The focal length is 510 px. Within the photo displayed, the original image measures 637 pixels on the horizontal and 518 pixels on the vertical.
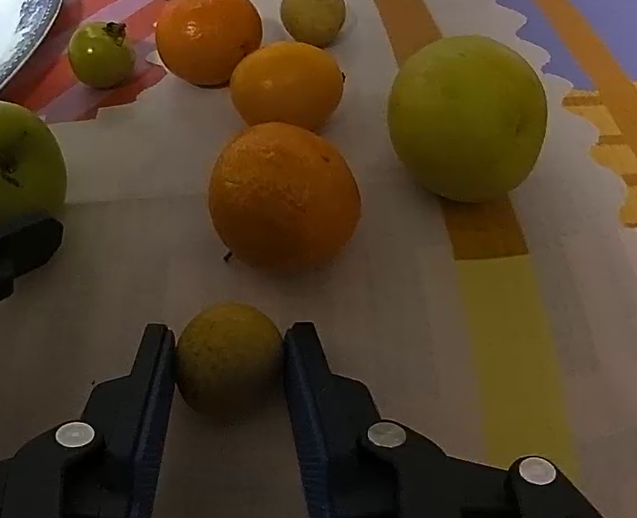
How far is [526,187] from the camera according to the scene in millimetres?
161

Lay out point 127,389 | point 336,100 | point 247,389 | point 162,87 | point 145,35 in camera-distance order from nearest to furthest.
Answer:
1. point 127,389
2. point 247,389
3. point 336,100
4. point 162,87
5. point 145,35

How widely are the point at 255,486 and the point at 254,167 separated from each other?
7.9 centimetres

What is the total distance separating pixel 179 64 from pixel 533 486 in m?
0.17

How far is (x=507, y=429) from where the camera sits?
0.400 feet

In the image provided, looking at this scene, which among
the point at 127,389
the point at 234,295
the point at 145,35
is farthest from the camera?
the point at 145,35

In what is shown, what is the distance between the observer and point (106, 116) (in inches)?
7.18

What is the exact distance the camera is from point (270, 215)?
0.12m

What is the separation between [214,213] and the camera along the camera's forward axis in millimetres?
131

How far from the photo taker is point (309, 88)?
0.16 metres

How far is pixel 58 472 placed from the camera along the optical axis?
66mm

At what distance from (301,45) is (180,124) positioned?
0.177 feet

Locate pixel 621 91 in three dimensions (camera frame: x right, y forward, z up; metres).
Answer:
(0.136, 0.187, 0.067)

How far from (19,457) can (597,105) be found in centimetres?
22.0

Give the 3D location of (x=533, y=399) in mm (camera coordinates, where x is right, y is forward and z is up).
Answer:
(59, 126, -38)

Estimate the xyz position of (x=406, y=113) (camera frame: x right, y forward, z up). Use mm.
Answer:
(25, 137, 39)

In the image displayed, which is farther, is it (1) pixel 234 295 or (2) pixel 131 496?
(1) pixel 234 295

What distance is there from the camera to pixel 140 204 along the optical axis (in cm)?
16.0

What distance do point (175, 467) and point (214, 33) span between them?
14.4cm

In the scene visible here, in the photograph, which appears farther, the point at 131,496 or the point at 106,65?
the point at 106,65

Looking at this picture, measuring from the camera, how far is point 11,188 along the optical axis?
124 millimetres

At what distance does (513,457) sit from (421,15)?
18.7 cm

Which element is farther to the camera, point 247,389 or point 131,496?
point 247,389
